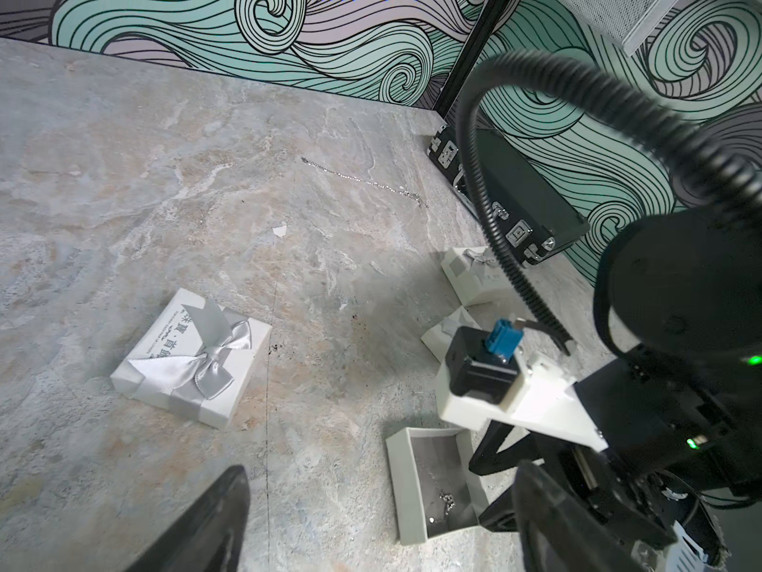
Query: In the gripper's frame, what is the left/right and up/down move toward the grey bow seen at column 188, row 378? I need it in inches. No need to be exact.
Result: left by 5, then down by 2
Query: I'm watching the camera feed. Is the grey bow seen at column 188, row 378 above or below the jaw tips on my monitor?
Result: above
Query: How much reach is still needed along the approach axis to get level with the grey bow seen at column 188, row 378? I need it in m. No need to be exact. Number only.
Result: 0.10
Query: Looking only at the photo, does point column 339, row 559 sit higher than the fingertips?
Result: no
